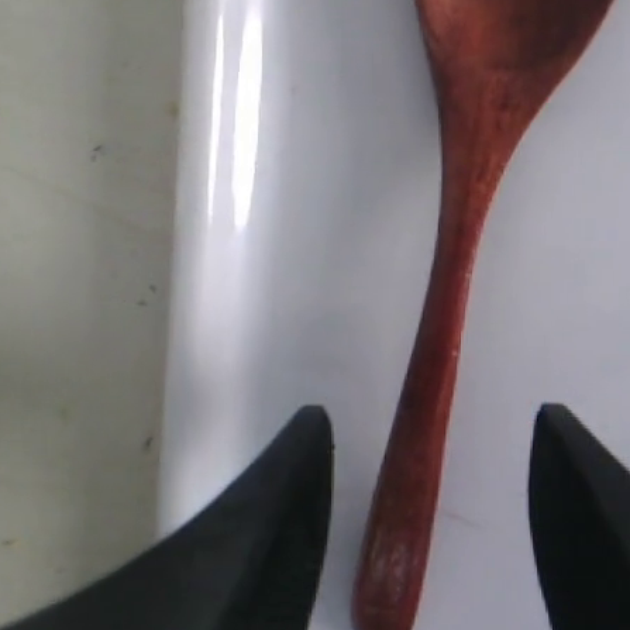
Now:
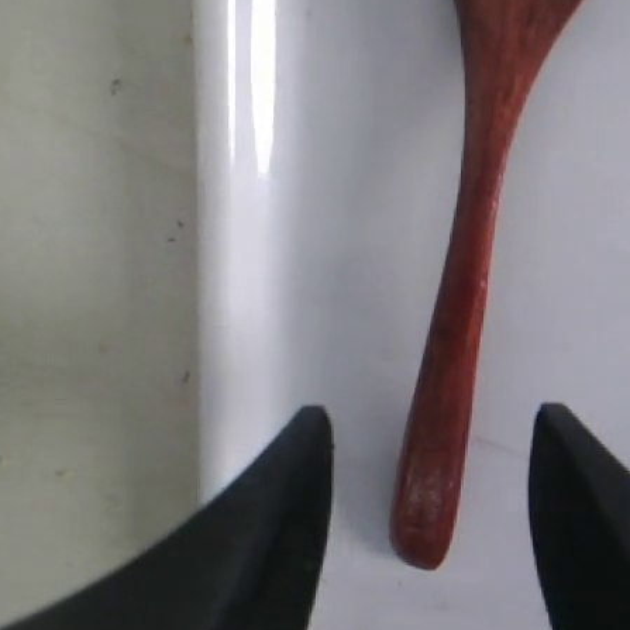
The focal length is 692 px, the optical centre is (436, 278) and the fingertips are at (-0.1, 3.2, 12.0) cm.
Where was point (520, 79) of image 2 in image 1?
[496, 159]
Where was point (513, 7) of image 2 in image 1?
[490, 93]
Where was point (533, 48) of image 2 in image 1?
[508, 131]
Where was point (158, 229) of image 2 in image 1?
[130, 288]
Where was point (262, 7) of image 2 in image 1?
[249, 81]
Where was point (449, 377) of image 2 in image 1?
[418, 449]
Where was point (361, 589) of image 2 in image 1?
out of view
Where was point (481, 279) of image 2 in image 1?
[453, 349]
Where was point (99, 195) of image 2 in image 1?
[71, 256]
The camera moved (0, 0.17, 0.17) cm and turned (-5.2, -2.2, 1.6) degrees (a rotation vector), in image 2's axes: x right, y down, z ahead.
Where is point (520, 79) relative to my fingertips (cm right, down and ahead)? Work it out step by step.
In image 1: (496, 159)
Lens distortion: small, but the point shifts too little to triangulate reliably
Depth ≈ 13.5 cm
Right of the camera = (x − centre x) × depth ÷ focal length = (520 − 436) × 13.5 ÷ 692 = 1.6 cm
Down from the camera = (y − centre y) × depth ÷ focal length = (79 − 278) × 13.5 ÷ 692 = -3.9 cm
Offset = (right, down, depth) − fingertips = (1.6, -3.9, 13.5) − (-0.1, 3.2, 12.0) = (1.7, -7.1, 1.5) cm
Would closing now pinch that exact spot? no
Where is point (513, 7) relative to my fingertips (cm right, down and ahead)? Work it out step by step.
In image 1: (490, 93)
Lens distortion: small, but the point shifts too little to triangulate reliably
Depth ≈ 13.1 cm
Right of the camera = (x − centre x) × depth ÷ focal length = (513 − 436) × 13.1 ÷ 692 = 1.5 cm
Down from the camera = (y − centre y) × depth ÷ focal length = (7 − 278) × 13.1 ÷ 692 = -5.1 cm
Offset = (right, down, depth) − fingertips = (1.5, -5.1, 13.1) − (-0.1, 3.2, 12.0) = (1.6, -8.3, 1.1) cm
Would closing now pinch that exact spot? no
